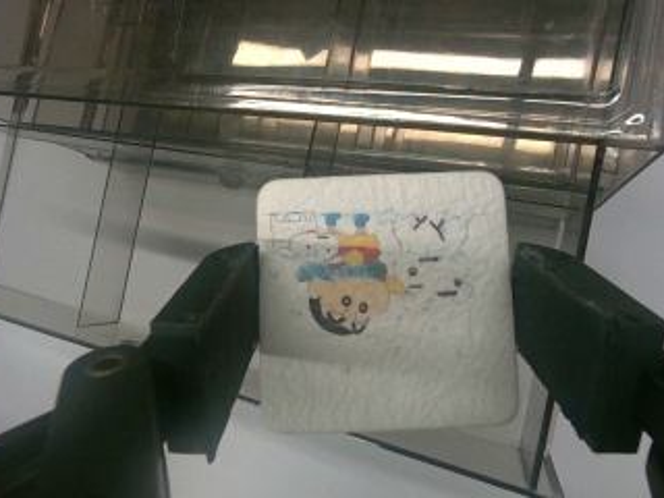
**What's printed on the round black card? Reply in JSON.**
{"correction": "The card is white and roughly square with rounded corners, not round and black.", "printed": "a cartoon character with dark hair and other small drawings"}

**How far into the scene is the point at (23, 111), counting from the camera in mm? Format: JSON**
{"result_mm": 184}

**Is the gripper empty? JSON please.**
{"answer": "no"}

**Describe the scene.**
Two dark gripper fingers hold a white, rounded-corner piece with an upside-down cartoon printed on it. Behind it is a clear or smoky plastic container with shiny reflections, resting on a pale surface.

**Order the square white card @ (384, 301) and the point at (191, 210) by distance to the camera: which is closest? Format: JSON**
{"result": "square white card @ (384, 301)"}

